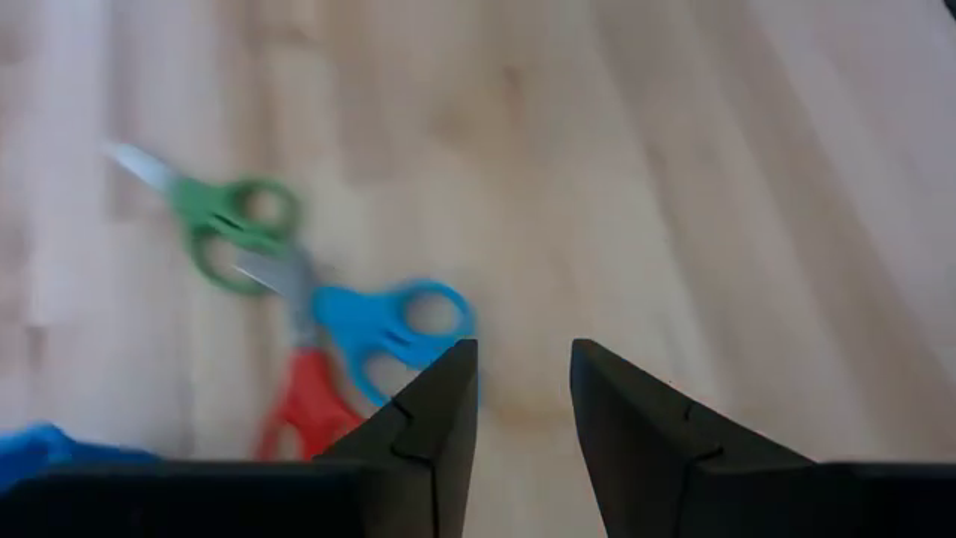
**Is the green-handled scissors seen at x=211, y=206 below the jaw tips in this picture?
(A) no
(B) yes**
A

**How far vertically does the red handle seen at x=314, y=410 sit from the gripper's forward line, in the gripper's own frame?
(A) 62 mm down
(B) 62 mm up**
A

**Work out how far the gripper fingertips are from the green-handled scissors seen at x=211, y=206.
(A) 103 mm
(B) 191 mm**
B

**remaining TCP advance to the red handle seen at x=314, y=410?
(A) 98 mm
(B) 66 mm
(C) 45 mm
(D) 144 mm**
B

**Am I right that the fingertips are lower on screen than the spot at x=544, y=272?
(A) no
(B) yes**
B

